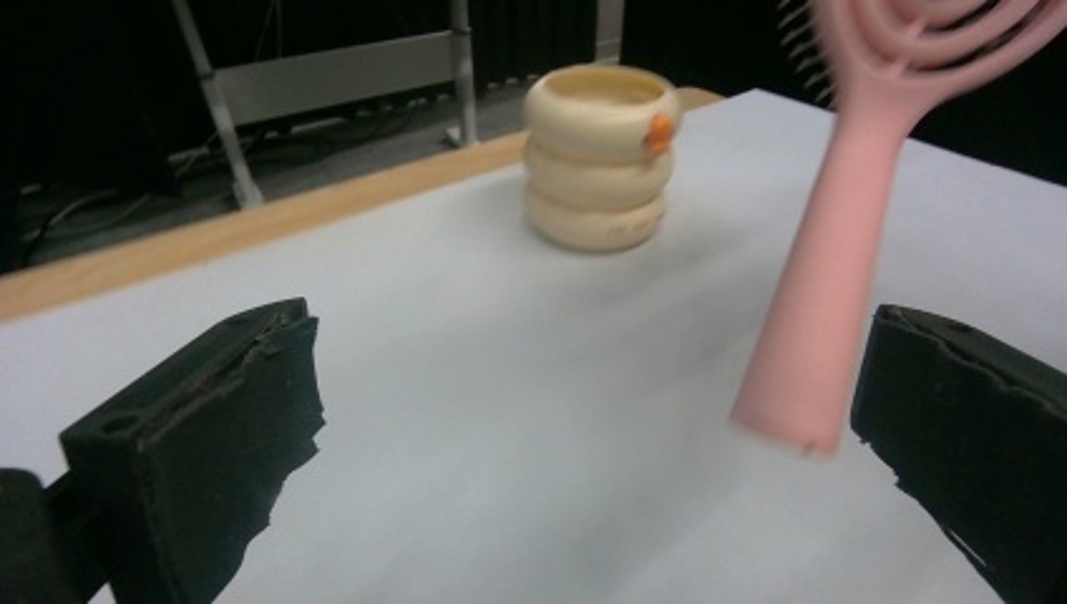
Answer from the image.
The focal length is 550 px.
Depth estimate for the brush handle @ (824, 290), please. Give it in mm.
161 millimetres
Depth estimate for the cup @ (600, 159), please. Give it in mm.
333 millimetres
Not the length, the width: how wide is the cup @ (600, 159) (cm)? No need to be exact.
10 centimetres
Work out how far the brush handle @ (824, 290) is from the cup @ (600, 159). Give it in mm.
196 millimetres
